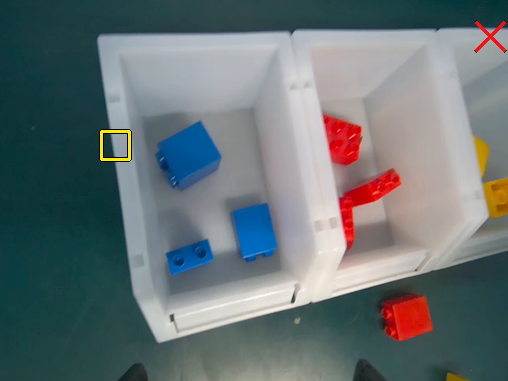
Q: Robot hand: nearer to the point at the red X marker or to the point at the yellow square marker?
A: The point at the yellow square marker.
